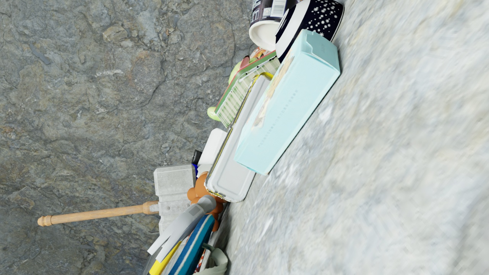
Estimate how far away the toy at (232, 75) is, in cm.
93.3
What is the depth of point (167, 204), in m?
0.679
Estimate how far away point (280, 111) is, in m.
0.405
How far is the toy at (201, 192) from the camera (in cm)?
64.2
